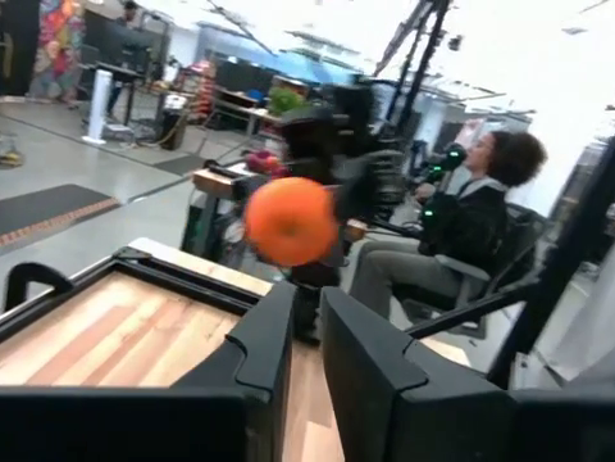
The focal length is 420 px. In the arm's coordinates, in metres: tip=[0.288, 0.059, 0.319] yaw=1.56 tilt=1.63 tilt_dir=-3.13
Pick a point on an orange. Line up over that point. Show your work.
Orange: pixel (290, 207)
Spot straight below the gripper: below the picture
Error right in the picture ≈ 0.010 m
Error up in the picture ≈ 0.252 m
Picture right, in the arm's axes = (cos(yaw), sin(yaw)) = (cos(1.56), sin(1.56)) = (0.011, 1.000)
Picture up, in the arm's axes = (-sin(yaw), cos(yaw)) = (-1.000, 0.011)
Move = error right · picture right + error up · picture up = 0.010 · (0.011, 1.000) + 0.252 · (-1.000, 0.011) = (-0.252, 0.013) m
Target = tip + move = (0.288, 0.059) + (-0.252, 0.013) = (0.036, 0.072) m
Length of the move = √((-0.252)² + 0.013²) = 0.252 m
Lined up before moving (within 0.02 m)? 0.252 ≥ 0.02, so no
